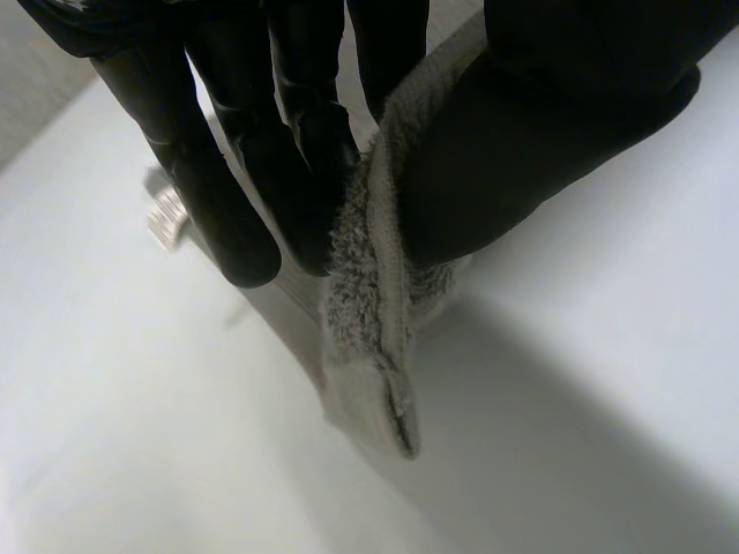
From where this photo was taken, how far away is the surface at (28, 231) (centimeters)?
49.4
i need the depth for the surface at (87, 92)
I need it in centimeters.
62.1
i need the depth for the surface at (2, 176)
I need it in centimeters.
61.4
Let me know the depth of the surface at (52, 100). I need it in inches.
24.4
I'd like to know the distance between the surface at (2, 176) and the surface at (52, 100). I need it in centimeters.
12.3
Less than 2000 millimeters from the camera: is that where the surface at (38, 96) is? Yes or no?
Yes
